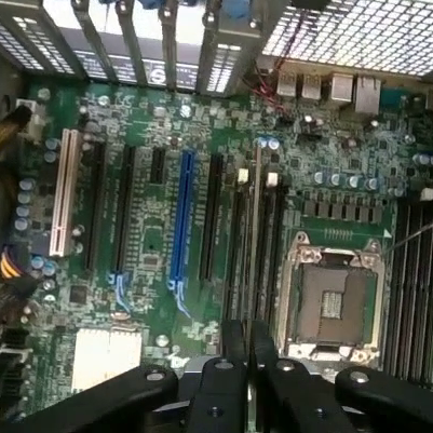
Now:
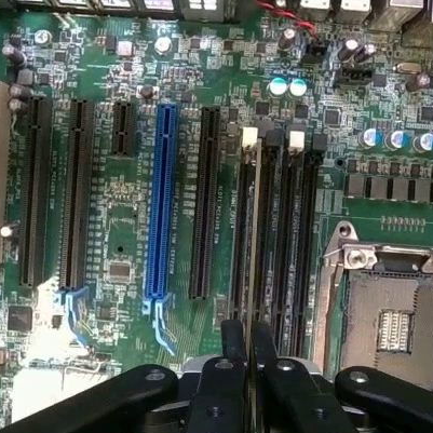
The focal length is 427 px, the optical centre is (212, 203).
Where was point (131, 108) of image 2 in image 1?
[164, 152]
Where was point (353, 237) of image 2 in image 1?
[306, 241]
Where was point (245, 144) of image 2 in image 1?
[240, 179]
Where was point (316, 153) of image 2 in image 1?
[285, 187]
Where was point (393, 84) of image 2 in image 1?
[333, 144]
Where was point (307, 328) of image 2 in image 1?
[275, 303]
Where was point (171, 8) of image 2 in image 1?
[193, 87]
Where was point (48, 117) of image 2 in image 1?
[106, 155]
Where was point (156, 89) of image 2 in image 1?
[180, 139]
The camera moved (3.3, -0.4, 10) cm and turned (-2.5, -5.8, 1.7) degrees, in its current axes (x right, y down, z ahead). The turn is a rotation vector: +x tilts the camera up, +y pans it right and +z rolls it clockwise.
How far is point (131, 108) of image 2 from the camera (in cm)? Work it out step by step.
In image 1: (164, 152)
Lens distortion: small
With the camera's turn undone = (164, 152) rotated by (2.5, 5.8, -1.7) degrees = (206, 134)
Disparity in x = 206 - 131 = 75 px
Pixels from centre = 206 - 212 = -6 px
Depth = (focal length * move right - pixels from centre * move ahead) / disparity = (427 * 3.3 - (-6) * 10) / 75 = (1409.1 - (-60)) / 75 = 1469.1 / 75 = 19.6 cm
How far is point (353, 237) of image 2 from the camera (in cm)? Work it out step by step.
In image 1: (306, 241)
Lens distortion: small
With the camera's turn undone = (306, 241) rotated by (2.5, 5.8, -1.7) degrees = (353, 220)
Disparity in y = 220 - 237 = -17 px
Pixels from centre = 220 - 203 = 17 px
Depth = (focal length * move down - pixels from centre * move ahead) / disparity = (427 * (-0.4) - 17 * 10) / (-17) = (-170.8 - 170) / (-17) = -340.8 / (-17) = 20.0 cm
